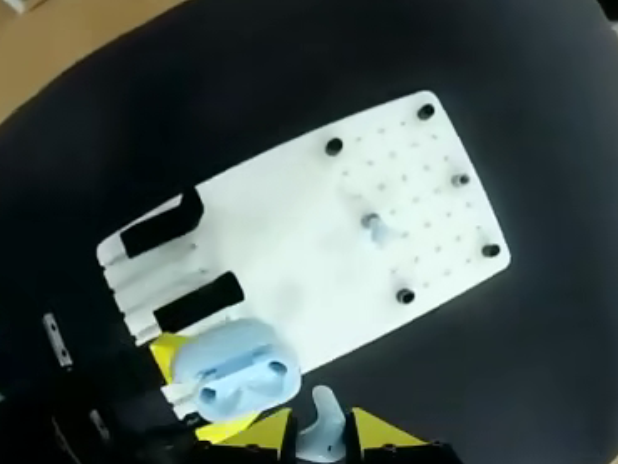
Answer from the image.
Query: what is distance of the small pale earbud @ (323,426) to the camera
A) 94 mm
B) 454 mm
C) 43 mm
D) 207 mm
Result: A
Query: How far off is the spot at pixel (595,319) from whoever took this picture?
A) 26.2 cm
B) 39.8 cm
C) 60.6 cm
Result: A
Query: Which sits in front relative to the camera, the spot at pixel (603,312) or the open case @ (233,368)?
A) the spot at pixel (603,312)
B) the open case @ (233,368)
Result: B
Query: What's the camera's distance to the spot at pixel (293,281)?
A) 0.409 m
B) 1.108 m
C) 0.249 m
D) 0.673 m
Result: C
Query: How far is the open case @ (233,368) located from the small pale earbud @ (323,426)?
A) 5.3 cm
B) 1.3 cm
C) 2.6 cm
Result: A
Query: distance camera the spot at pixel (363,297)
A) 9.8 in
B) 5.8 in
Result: A
